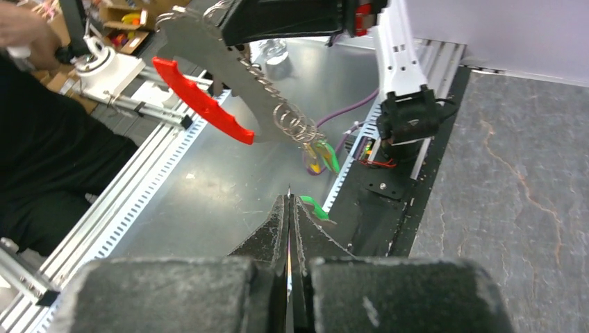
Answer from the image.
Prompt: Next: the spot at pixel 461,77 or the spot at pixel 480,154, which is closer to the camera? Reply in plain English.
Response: The spot at pixel 480,154 is closer.

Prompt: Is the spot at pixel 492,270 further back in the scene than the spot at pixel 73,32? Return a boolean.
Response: false

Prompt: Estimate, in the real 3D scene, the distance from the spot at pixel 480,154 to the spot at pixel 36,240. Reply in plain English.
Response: Just about 37.5 inches.

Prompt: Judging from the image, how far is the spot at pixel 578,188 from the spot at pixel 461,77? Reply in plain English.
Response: roughly 11.2 inches

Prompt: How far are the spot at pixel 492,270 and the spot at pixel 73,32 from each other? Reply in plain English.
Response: Best guess: 39.2 inches.

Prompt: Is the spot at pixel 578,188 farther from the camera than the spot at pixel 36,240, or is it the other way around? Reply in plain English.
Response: the spot at pixel 36,240

